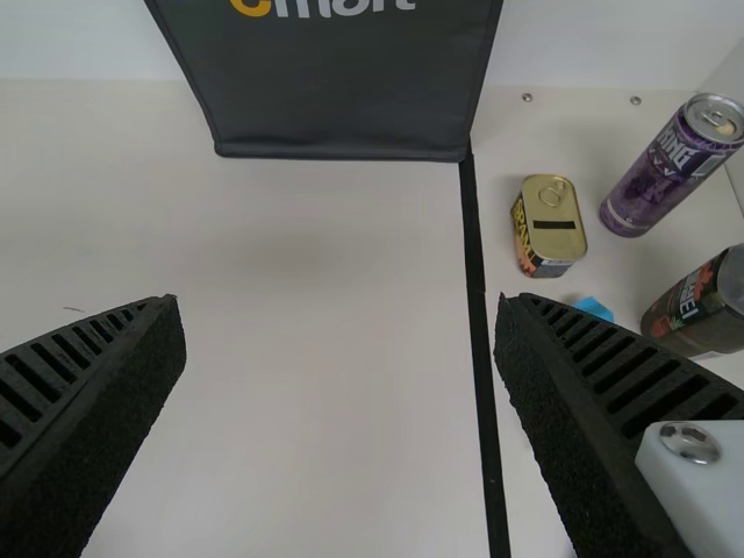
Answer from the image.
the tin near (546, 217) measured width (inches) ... 2.6
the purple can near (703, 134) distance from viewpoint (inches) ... 14.7
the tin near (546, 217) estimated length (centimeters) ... 11.0
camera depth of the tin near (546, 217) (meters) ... 0.459
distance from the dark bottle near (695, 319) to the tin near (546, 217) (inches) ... 6.2
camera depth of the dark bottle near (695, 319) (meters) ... 0.374
